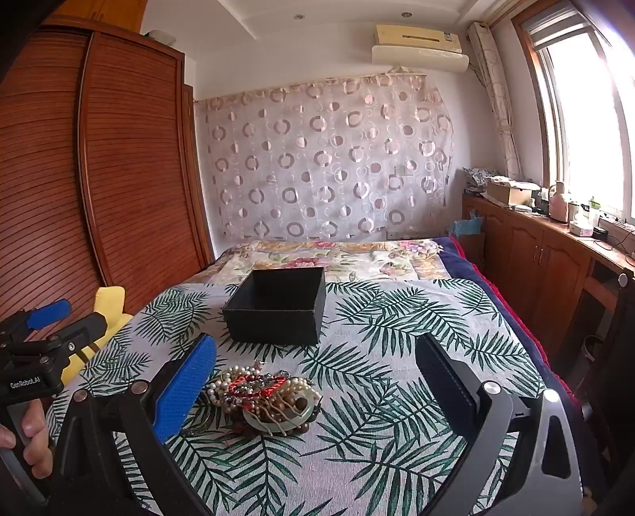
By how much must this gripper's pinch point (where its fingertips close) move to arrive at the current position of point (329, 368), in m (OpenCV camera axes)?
(0.015, 0.082, 0.141)

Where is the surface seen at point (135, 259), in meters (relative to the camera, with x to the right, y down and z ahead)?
(-0.801, -0.038, 0.872)

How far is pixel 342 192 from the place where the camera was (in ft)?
6.723

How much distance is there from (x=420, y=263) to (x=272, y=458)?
1161mm

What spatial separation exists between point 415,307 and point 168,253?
3.902 feet

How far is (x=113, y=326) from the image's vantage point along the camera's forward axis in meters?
0.520

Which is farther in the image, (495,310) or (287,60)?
(287,60)

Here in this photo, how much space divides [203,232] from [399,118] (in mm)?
1785

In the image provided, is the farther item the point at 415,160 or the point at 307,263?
the point at 415,160

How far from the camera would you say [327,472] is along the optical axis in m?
0.152

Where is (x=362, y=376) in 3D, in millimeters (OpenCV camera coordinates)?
(52, 122, 252)

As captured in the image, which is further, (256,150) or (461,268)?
(256,150)

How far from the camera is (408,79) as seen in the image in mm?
1538

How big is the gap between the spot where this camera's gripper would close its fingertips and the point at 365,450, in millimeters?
137

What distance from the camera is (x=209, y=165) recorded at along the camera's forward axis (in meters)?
2.069

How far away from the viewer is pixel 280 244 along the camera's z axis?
1573 millimetres

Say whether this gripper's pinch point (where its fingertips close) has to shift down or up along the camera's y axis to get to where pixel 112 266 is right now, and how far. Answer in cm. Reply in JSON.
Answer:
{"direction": "up", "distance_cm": 4.3}

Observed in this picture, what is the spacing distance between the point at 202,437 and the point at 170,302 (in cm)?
34.5

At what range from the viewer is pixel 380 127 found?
5.812 ft

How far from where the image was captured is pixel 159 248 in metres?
1.030

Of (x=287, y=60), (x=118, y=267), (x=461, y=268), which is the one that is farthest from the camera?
(x=287, y=60)

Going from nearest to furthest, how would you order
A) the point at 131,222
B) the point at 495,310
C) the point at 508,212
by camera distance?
the point at 495,310, the point at 131,222, the point at 508,212

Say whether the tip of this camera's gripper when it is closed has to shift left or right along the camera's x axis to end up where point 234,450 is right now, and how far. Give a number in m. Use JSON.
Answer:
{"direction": "left", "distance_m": 0.078}

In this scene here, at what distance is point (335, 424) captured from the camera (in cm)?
19.9

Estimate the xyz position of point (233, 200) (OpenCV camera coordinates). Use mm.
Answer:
(-792, -643, 2191)

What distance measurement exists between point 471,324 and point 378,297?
16.2 centimetres
